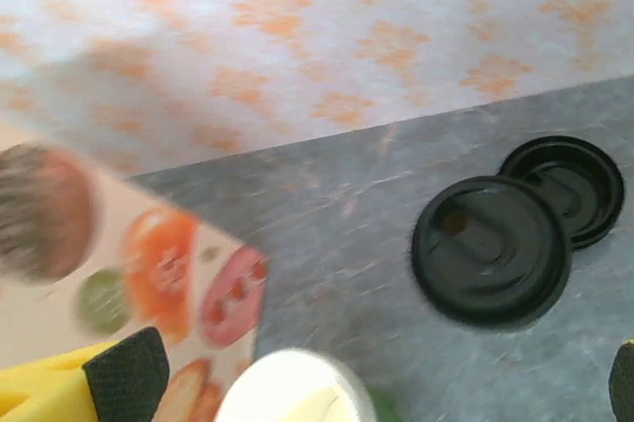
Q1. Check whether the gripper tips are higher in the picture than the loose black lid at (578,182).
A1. No.

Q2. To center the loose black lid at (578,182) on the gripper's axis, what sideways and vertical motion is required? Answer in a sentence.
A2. To line the gripper up with the loose black lid at (578,182) in its own frame, it should move 5.9 inches right and 3.0 inches down.

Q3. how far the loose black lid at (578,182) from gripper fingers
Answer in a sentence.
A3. The gap between the jaw tips and the loose black lid at (578,182) is about 11.8 inches.

